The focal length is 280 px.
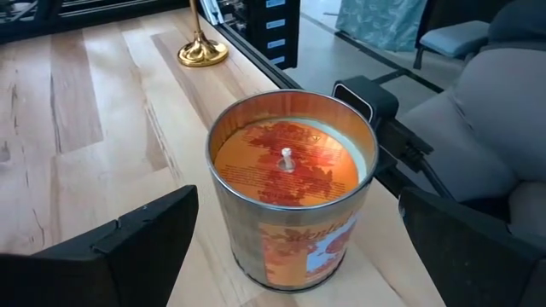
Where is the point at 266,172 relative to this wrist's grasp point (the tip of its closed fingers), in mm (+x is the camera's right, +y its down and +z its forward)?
(-14, -11, 21)

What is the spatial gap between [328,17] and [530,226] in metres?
2.562

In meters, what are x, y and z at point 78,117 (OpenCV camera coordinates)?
(-0.202, -0.040, 0.281)

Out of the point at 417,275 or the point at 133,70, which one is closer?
the point at 417,275

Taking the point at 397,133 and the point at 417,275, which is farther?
the point at 397,133

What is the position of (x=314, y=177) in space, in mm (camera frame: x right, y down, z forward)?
(18, 10, 129)

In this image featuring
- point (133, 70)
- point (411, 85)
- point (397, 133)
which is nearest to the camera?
point (397, 133)

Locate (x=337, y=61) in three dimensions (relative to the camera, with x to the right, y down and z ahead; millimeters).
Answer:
(463, -697, 2044)

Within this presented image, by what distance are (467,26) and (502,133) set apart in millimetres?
362

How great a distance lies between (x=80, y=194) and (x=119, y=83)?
0.537 feet

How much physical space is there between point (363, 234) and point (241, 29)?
527 millimetres

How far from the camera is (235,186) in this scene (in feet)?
0.402

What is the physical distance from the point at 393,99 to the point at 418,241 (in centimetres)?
13.3

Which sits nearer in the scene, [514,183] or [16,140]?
[16,140]

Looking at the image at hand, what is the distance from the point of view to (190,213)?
0.099 meters

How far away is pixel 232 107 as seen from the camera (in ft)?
0.455

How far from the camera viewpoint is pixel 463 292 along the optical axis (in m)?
0.076

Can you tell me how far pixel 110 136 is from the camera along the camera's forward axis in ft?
0.850

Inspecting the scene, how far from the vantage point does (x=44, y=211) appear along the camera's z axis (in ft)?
0.662

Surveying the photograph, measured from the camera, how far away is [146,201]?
0.678 ft

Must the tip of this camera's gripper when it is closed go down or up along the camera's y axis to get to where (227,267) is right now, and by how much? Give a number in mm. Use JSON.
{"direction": "down", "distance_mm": 50}

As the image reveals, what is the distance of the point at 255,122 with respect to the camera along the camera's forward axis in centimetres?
15.1

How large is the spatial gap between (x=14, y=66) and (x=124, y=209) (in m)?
0.321

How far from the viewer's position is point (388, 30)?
2.065 m

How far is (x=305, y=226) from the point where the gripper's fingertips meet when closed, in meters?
0.009

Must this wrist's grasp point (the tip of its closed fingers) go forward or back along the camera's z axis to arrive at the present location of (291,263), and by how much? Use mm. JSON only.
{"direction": "forward", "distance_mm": 19}

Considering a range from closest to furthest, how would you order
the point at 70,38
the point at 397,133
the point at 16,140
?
the point at 397,133 → the point at 16,140 → the point at 70,38
